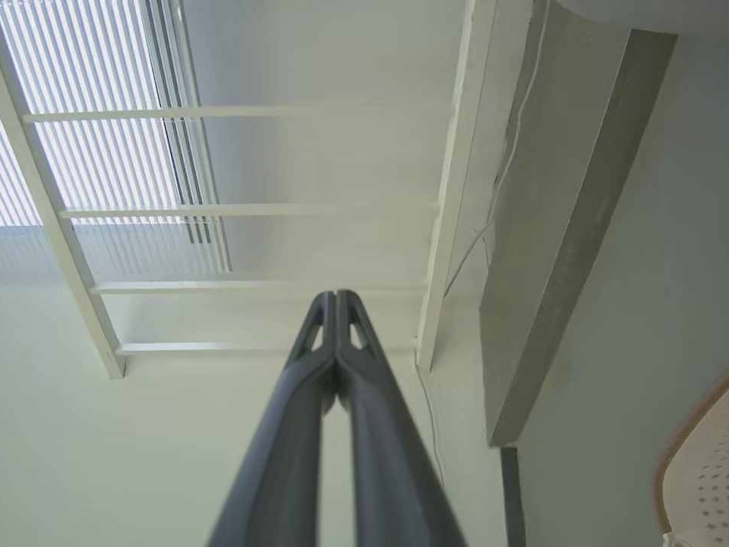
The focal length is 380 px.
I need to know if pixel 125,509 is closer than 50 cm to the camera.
No
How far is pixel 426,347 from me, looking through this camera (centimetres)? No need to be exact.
100 cm or so.
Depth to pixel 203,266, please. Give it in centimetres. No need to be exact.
Close to 106 cm.
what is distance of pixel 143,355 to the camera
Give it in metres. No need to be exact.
It's roughly 1.01 m from the lens.
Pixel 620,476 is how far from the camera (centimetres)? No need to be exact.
It's 66 cm away.
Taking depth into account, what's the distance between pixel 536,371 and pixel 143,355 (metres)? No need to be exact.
Close to 1.03 m.
